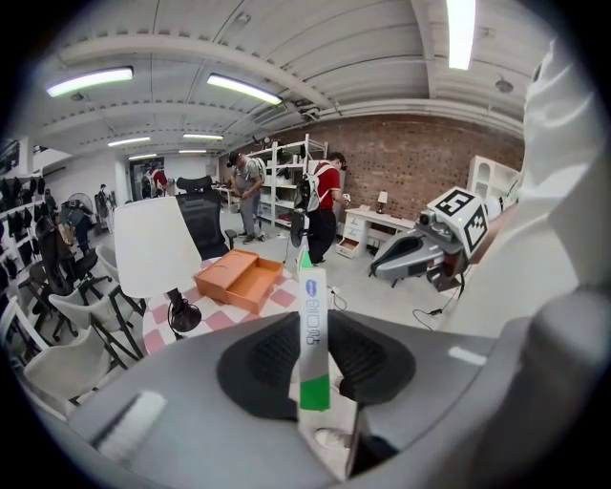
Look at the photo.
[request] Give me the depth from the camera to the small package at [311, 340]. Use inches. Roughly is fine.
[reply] 4 in
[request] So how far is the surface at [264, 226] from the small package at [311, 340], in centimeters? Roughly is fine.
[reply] 352 cm
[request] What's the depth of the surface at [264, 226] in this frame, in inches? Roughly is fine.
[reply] 135 in
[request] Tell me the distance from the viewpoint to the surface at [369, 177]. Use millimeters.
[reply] 2388 mm
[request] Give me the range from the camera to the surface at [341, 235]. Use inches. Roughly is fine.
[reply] 123 in
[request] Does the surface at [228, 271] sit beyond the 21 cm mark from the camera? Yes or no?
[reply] yes
